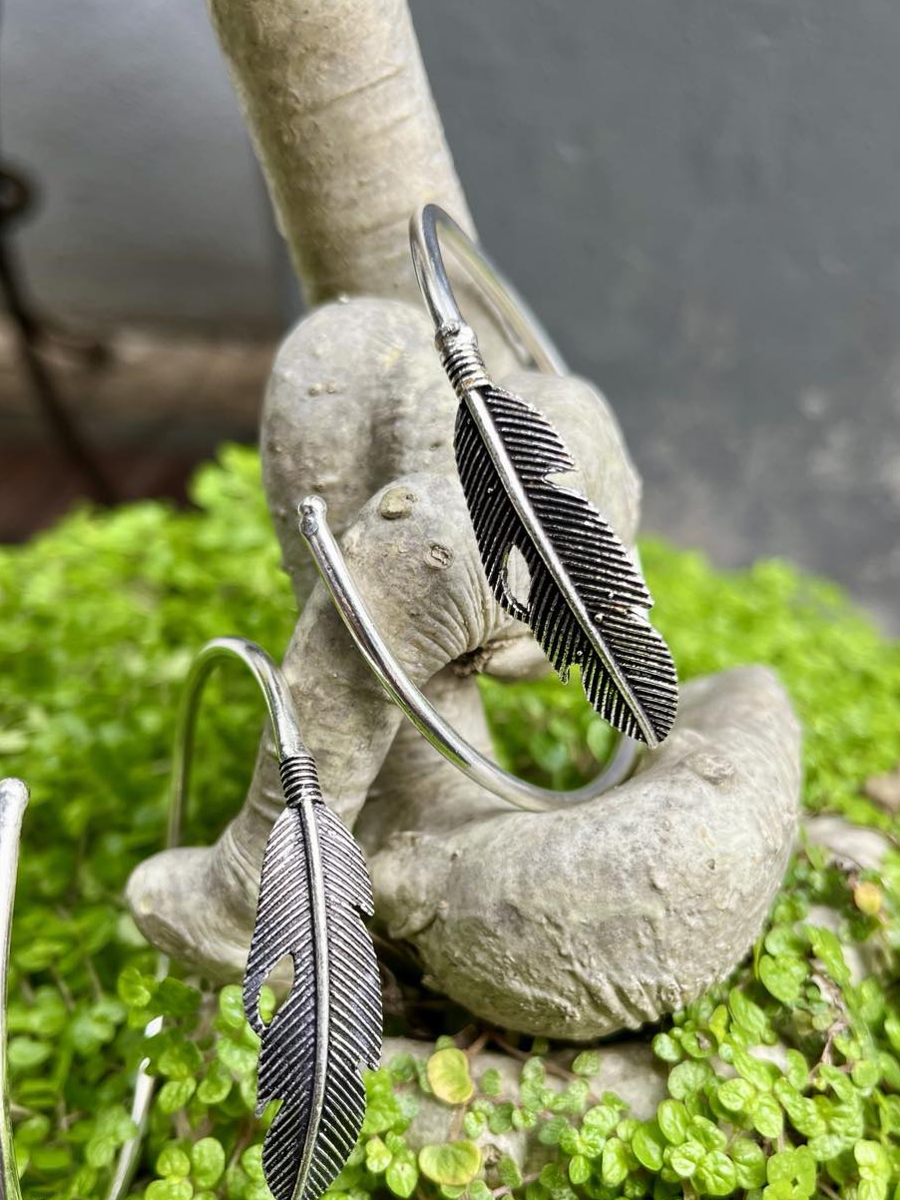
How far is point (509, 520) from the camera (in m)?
0.143
